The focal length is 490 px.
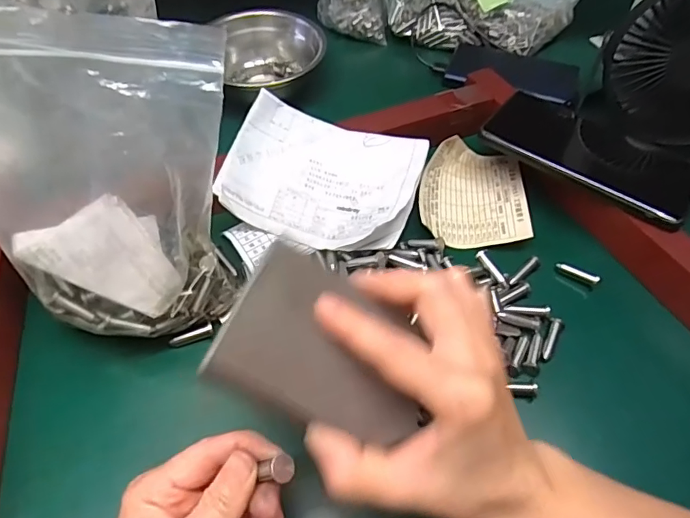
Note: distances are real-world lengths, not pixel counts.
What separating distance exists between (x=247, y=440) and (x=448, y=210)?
10.04 inches

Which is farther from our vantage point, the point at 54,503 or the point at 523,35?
the point at 523,35

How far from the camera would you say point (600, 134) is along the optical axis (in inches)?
18.24

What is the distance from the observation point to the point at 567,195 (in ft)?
1.299

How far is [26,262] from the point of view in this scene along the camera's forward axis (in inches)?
11.43

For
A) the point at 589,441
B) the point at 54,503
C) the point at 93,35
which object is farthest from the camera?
the point at 589,441

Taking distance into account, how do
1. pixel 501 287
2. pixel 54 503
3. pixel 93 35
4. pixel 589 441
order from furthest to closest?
pixel 589 441 → pixel 501 287 → pixel 54 503 → pixel 93 35

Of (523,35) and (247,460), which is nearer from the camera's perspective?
(247,460)

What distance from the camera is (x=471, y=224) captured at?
398mm

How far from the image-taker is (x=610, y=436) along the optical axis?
392mm

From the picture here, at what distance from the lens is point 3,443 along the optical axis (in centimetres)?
29.3

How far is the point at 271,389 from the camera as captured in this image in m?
0.207

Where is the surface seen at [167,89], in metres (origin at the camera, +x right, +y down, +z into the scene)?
(-0.077, -0.074, 0.214)

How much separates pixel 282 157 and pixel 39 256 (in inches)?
7.14

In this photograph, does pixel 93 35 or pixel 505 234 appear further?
pixel 505 234

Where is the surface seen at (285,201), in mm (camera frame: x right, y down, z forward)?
(-46, -44, 377)

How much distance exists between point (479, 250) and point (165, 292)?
0.220 m

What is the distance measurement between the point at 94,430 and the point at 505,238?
314mm

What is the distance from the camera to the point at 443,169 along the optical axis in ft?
1.395

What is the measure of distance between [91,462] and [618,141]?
19.26 inches

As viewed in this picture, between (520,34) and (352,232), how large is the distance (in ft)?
1.067

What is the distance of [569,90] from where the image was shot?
491mm

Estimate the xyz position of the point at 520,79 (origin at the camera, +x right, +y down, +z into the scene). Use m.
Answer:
(0.184, -0.188, 0.517)
